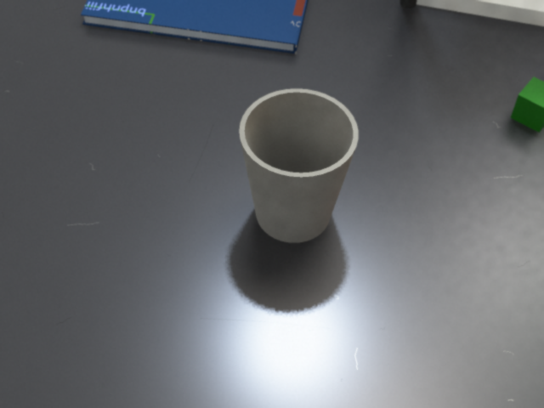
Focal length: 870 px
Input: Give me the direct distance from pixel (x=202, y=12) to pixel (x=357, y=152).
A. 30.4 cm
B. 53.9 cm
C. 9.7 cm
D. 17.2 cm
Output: D
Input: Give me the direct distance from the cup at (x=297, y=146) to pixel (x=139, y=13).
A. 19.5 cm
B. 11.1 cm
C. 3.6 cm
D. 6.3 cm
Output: A
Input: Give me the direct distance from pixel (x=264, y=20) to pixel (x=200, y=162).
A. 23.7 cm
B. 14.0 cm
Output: B
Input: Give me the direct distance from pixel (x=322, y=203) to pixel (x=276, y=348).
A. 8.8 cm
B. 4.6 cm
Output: A
